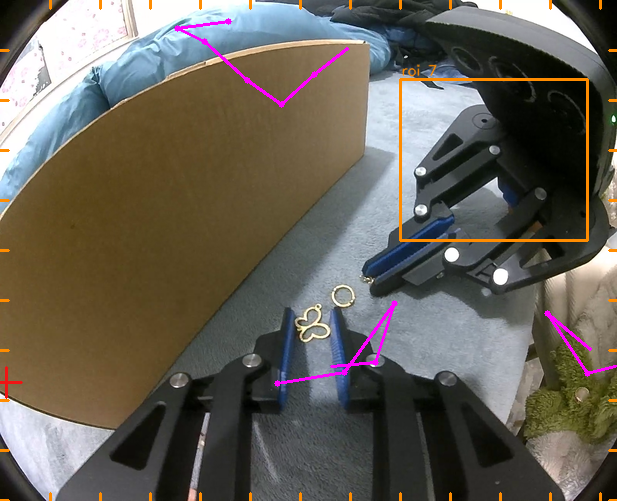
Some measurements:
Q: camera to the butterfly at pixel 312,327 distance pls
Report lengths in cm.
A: Close to 11.1 cm.
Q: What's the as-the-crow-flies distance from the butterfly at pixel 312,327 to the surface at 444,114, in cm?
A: Roughly 40.0 cm in a straight line.
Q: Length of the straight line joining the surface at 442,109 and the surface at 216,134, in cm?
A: It comes to 41.7 cm.
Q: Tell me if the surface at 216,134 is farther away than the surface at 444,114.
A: no
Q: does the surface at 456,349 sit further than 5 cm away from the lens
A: yes
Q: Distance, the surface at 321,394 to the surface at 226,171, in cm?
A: Straight line: 10.1 cm.
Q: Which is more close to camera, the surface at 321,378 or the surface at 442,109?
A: It looks like the surface at 321,378 is nearer.
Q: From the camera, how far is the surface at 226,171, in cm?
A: It's 8.5 cm away.
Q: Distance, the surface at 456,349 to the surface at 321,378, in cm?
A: 6.7 cm or so.
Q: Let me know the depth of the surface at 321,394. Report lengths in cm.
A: 9.1 cm or so.
